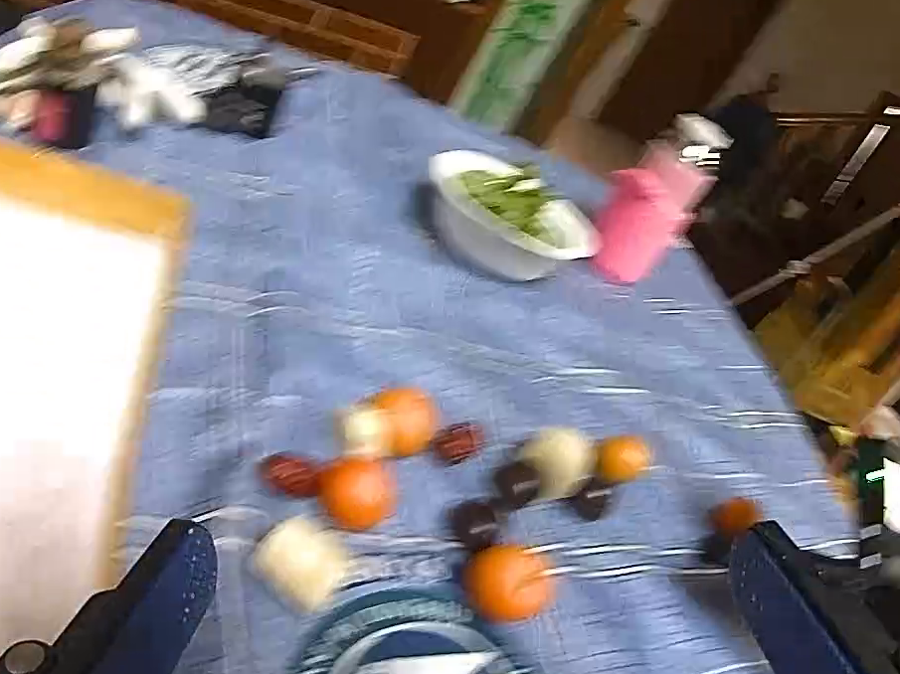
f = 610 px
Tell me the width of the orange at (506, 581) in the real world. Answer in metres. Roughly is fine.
Best guess: 0.04 m.
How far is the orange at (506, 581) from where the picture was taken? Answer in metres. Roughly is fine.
The orange at (506, 581) sits about 0.25 m away.
